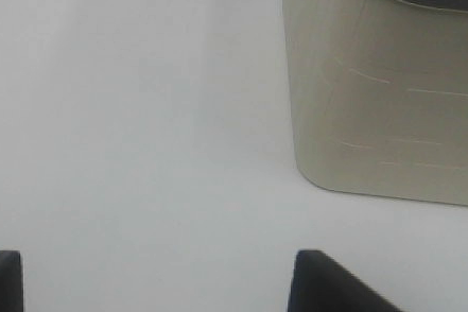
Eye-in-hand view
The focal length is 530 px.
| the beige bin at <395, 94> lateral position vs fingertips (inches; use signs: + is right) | 6 |
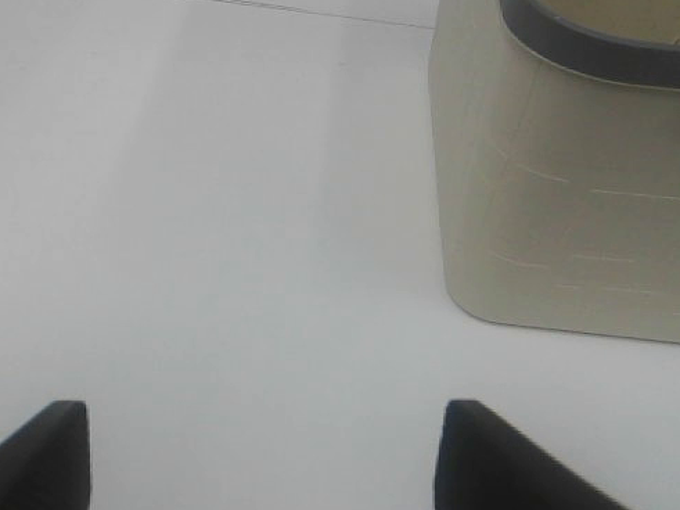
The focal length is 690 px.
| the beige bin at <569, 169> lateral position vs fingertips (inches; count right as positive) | 6 |
